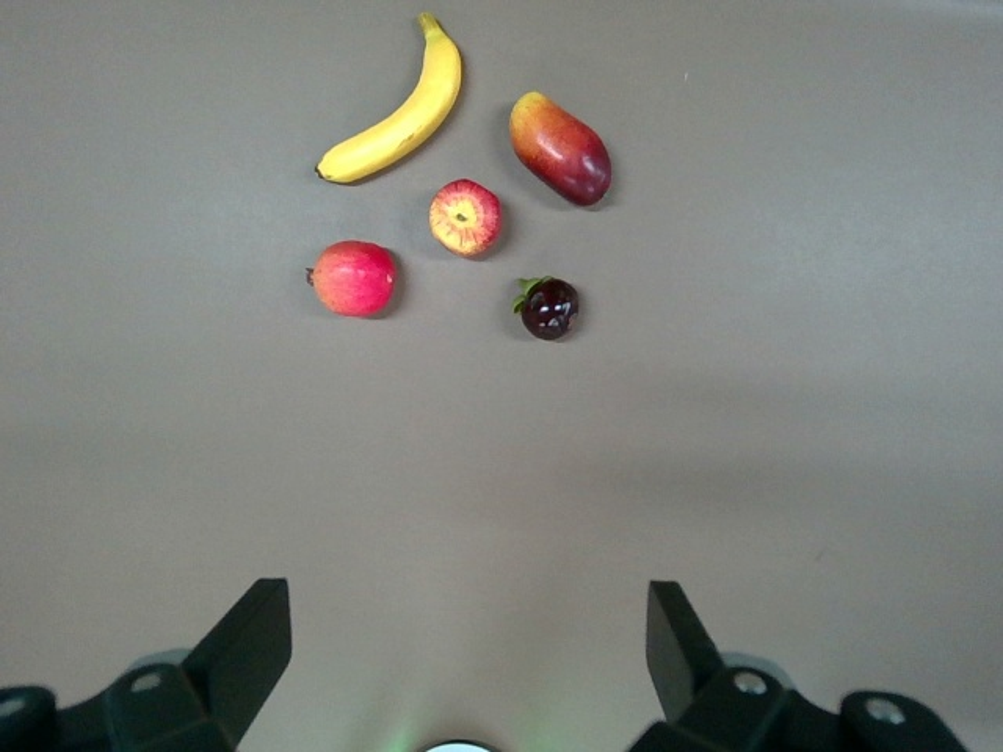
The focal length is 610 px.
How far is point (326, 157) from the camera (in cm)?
60.0
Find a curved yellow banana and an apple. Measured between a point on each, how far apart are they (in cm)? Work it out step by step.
Curved yellow banana: pixel (398, 112), depth: about 58.9 cm
Apple: pixel (466, 215), depth: about 57.1 cm
Offset in the image plane: about 12.6 cm
Depth offset = 58.9 - 57.1 = 1.8 cm
Straight-line distance = sqrt(offset in the image plane^2 + depth offset^2) = sqrt(12.6^2 + 1.8^2) = 12.7 cm
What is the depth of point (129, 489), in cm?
69.6
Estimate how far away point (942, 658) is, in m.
0.681
